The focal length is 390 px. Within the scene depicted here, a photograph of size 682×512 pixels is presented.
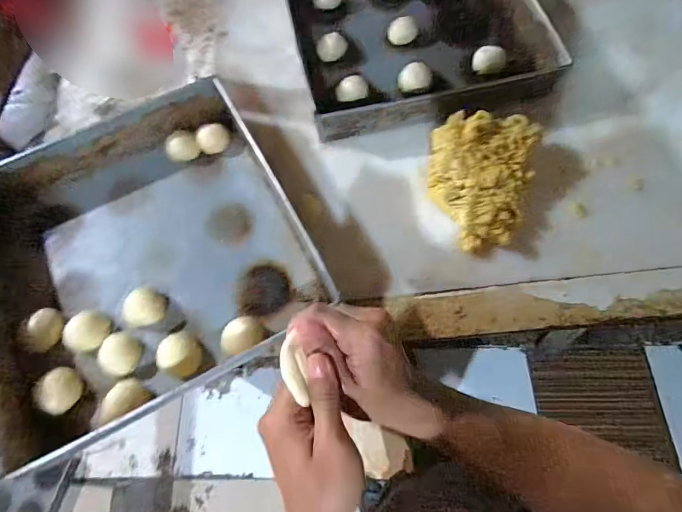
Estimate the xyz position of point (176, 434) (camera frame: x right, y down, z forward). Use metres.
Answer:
(-0.569, 0.612, 1.345)

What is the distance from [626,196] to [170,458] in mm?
1451

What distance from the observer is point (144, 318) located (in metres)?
0.527

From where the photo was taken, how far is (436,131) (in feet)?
2.005

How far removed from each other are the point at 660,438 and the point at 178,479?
5.341 ft

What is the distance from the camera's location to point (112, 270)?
563 millimetres

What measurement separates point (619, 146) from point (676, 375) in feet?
3.929

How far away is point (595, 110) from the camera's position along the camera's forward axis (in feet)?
2.083

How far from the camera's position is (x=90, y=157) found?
62.4cm

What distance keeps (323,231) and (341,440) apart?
34.2 centimetres

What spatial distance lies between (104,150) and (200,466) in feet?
3.667

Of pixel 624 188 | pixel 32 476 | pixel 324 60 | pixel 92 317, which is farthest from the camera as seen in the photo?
pixel 32 476

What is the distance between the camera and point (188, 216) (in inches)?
23.22

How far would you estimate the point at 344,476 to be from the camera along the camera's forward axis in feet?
0.880

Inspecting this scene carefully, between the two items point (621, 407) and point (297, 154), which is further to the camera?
point (621, 407)

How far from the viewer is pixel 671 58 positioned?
727 mm

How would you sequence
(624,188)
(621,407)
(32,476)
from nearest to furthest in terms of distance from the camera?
(624,188) < (32,476) < (621,407)

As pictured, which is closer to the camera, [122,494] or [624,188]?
[624,188]

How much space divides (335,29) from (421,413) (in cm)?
68.7

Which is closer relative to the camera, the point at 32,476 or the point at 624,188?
the point at 624,188

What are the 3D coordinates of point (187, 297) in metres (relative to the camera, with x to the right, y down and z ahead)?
(-0.221, 0.058, 0.557)

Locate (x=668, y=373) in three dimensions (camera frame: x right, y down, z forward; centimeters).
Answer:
(110.7, 39.5, 137.8)

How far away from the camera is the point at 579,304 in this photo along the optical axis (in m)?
0.547
